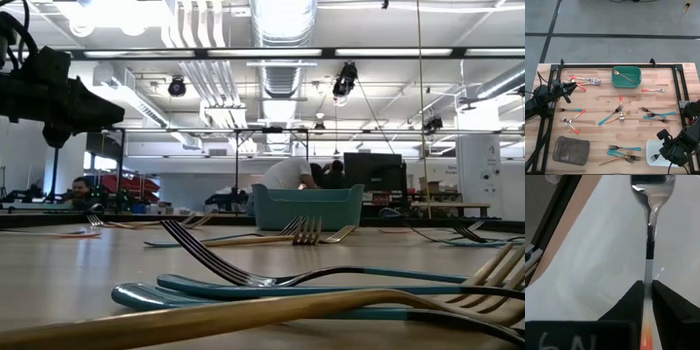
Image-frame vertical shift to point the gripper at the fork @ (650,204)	Up.
